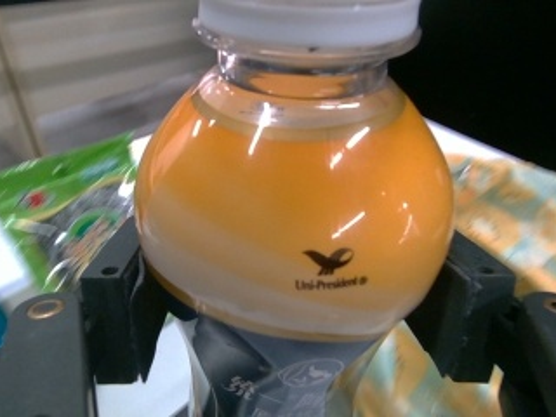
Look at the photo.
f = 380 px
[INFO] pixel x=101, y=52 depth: 1415mm
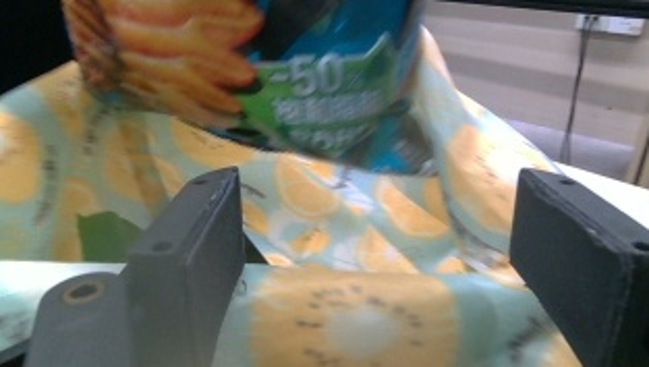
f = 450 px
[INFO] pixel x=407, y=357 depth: 91mm
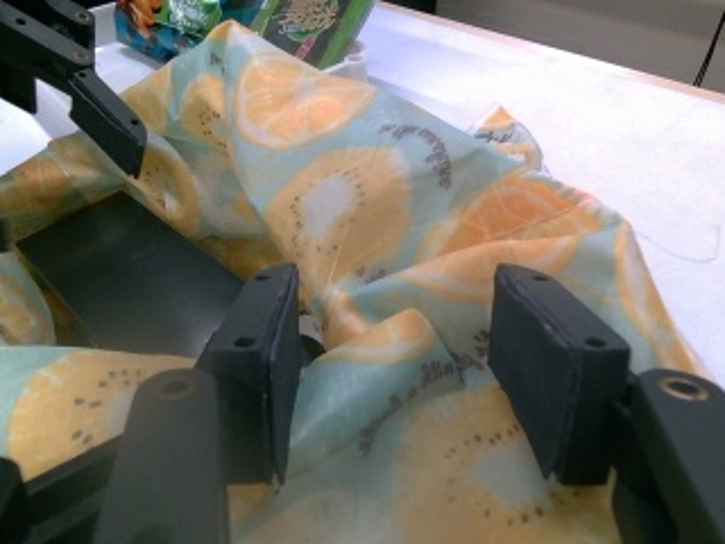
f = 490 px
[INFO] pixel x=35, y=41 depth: 182mm
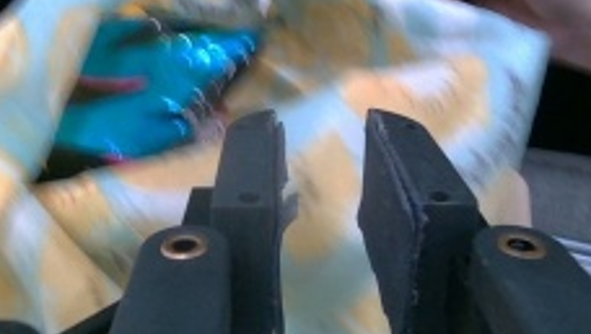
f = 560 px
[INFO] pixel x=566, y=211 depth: 1462mm
